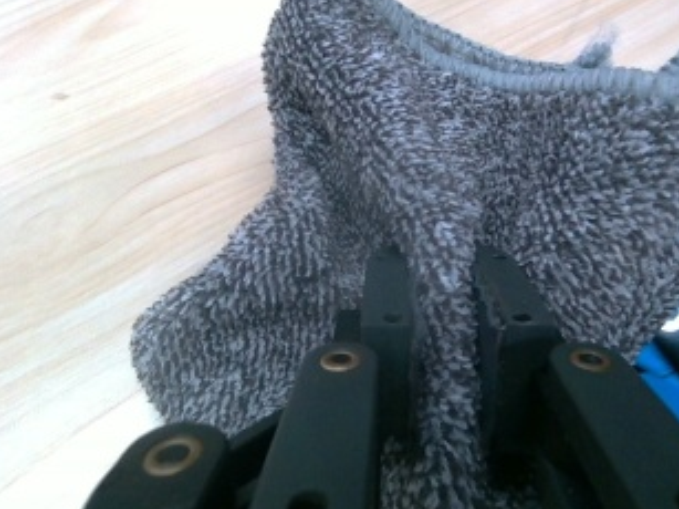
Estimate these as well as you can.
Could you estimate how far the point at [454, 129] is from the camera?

11.6 cm.

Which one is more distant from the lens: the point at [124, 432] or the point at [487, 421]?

The point at [124, 432].

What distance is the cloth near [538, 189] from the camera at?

10.5 cm.

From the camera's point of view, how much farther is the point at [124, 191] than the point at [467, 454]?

7.4 cm.

